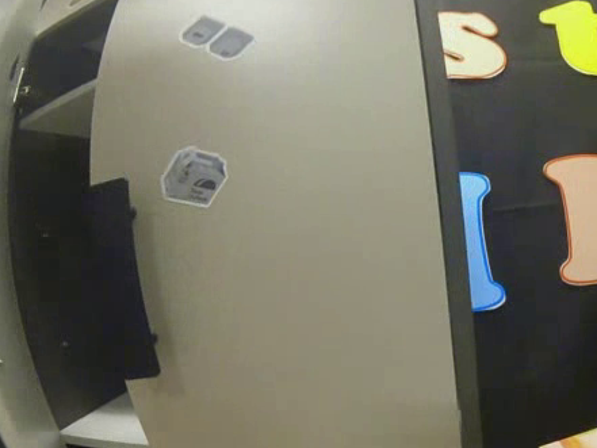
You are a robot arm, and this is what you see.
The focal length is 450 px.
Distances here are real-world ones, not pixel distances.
I want to know how far the spot at (196, 57) is from the spot at (586, 339). Use a full sentence. The estimated distance from the spot at (586, 339) to the spot at (196, 57) is 850 mm.
Give me the depth of the spot at (554, 30). Use a full sentence. From the viewpoint of this photo, the spot at (554, 30) is 808 mm away.
I want to know how far the spot at (586, 339) is from the camera. Use a full sentence. The image puts the spot at (586, 339) at a depth of 682 mm.
Identify whichever of the spot at (467, 100) and the spot at (367, 84) lies farther from the camera. Use a full sentence. Of the spot at (467, 100) and the spot at (367, 84), the one sitting further away is the spot at (467, 100).
Of the spot at (196, 57) and the spot at (539, 195), which sits deeper in the scene? Use a full sentence. Of the two, the spot at (196, 57) and the spot at (539, 195), the farther is the spot at (539, 195).
